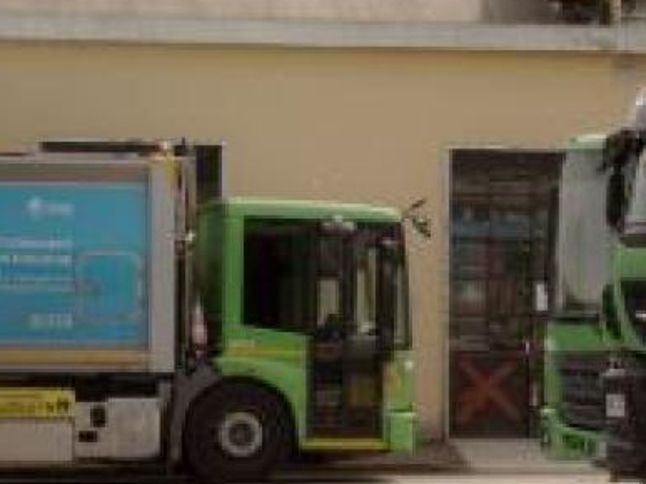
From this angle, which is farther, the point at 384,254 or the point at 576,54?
the point at 576,54

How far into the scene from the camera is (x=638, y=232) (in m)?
24.2

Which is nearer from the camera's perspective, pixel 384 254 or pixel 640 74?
pixel 384 254

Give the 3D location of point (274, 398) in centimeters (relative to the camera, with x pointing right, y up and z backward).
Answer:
(-49, -158, -3386)

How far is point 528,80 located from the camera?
4111 cm

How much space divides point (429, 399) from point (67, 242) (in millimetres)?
8644

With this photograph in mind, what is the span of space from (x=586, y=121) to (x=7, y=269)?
10500mm

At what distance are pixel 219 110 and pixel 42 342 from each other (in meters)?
8.07

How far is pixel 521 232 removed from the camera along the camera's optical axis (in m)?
40.9

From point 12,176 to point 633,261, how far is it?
10691 millimetres

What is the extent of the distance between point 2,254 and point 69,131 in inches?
283

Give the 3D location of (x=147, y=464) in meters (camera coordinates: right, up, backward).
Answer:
(-1.85, -2.36, -35.32)

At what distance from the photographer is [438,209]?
40.9 m

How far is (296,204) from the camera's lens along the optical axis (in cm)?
3403

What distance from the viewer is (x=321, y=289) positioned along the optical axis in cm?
3398

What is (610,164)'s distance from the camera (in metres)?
24.7

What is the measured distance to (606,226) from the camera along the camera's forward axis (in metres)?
27.2

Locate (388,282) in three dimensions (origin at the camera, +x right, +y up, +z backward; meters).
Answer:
(0.67, -0.42, -34.18)

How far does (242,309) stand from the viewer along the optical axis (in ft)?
111

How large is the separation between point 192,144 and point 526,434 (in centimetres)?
542
